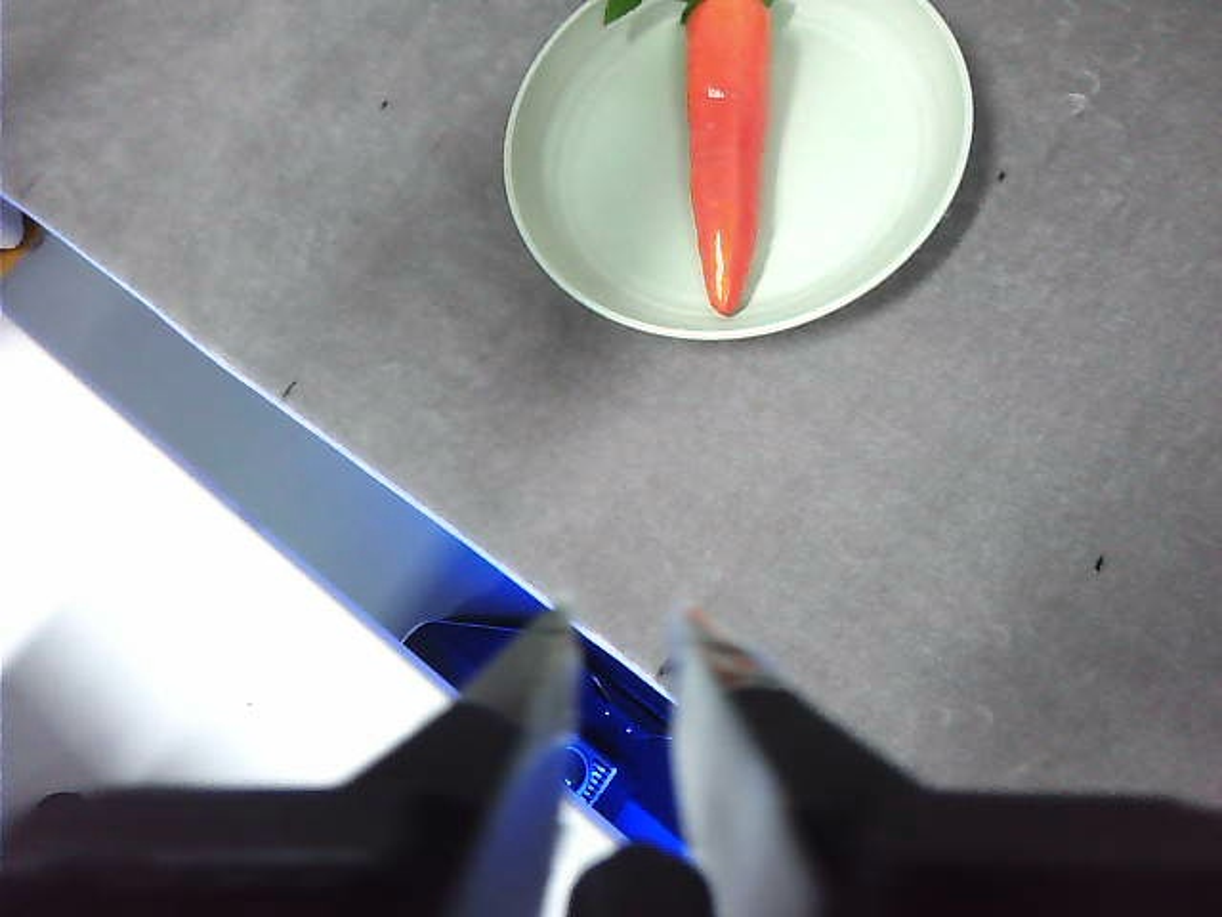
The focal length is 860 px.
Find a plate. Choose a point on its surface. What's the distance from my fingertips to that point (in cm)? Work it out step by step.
Where the fingertips would meet: at (625, 621), depth ~ 13.4 cm
Plate: at (860, 153), depth ~ 37.4 cm
Ahead = object depth - fingertip depth = 37.4 - 13.4 = 24.0 cm
Right of the fingertips ~ 10.1 cm
Down from the fingertips ~ -15.7 cm
Straight-line distance = sqrt(ahead**2 + right**2 + down**2) = sqrt(24.0**2 + 10.1**2 + (-15.7)**2) = 30.4 cm
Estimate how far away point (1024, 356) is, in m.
0.337
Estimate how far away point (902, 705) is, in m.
0.309
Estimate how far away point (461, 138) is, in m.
0.425
